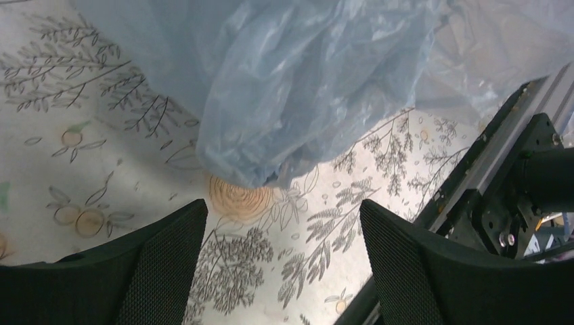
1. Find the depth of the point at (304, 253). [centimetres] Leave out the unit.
18.7
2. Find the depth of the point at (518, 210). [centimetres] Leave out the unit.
27.9
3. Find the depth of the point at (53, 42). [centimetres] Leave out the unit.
14.2
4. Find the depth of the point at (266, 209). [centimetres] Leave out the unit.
17.9
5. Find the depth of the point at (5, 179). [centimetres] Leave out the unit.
12.6
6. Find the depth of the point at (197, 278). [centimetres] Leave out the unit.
15.6
